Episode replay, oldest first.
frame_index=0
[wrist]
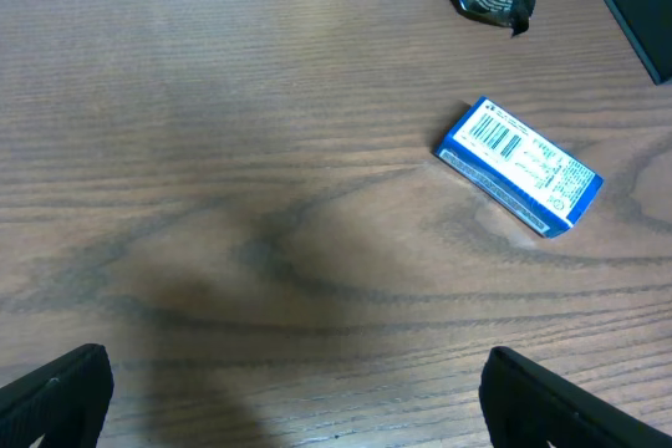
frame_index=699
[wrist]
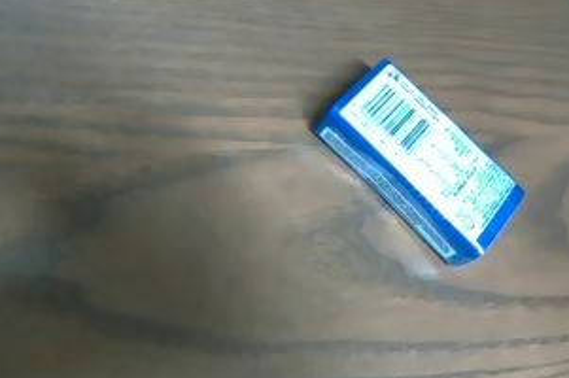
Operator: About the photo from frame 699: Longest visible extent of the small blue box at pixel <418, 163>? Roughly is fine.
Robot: 8 cm
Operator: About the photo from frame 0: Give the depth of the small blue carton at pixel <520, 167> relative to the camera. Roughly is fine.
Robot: 20 cm
